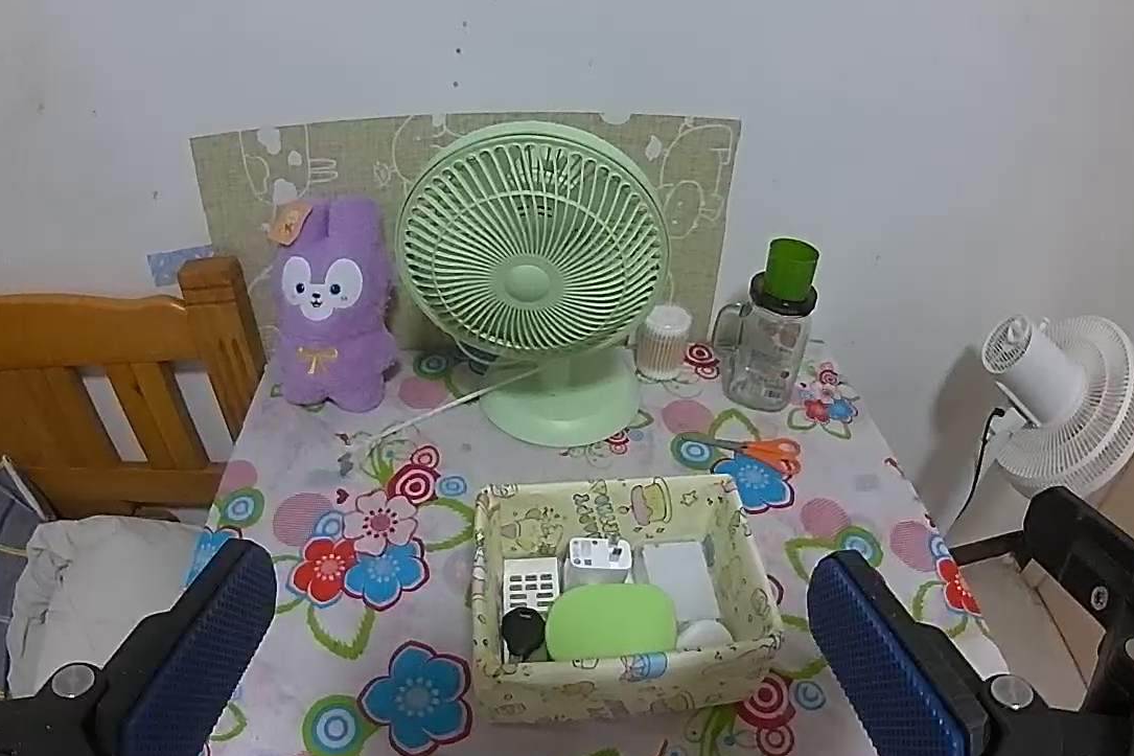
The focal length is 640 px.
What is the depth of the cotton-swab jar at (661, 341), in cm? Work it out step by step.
Physical size ≈ 8.8 cm
Edge pixels: (656, 380), (666, 304)
Size in the image = √((666 − 656)² + (380 − 304)²) = 77 px
Depth = focal length × physical size / size in the image = 640 × 8.8 / 77 = 73.1 cm
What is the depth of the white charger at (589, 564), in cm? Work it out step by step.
Physical size ≈ 5.2 cm
Edge pixels: (563, 564), (633, 564)
Size in the image = 633 − 563 = 70 px
Depth = focal length × physical size / size in the image = 640 × 5.2 / 70 = 47.5 cm
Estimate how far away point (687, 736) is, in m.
0.40
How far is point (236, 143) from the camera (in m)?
0.60
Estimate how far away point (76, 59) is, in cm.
51.0
